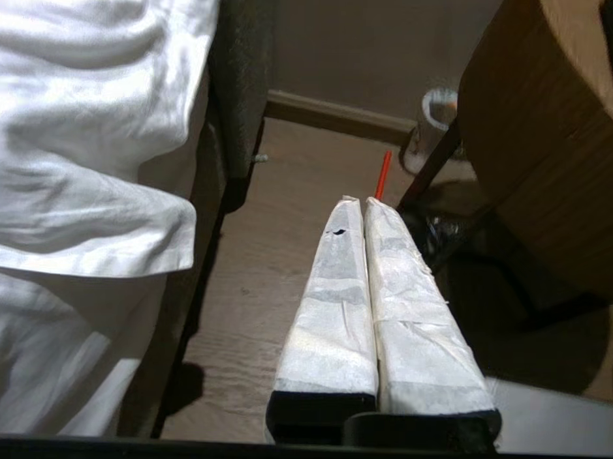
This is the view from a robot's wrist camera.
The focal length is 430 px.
estimated 3D distance, the wood floor at (x=269, y=253) to the round table at (x=556, y=208): 23.7 inches
the wood floor at (x=269, y=253) z-depth: 34.5 inches
extra depth of the round table at (x=556, y=208) over pixel (x=448, y=330): 10.8 inches
pixel (x=2, y=323) z-depth: 9.6 inches
camera-to-pixel (x=350, y=154) distance: 39.8 inches
distance camera to pixel (x=600, y=261): 14.1 inches
depth of pixel (x=53, y=396): 11.9 inches
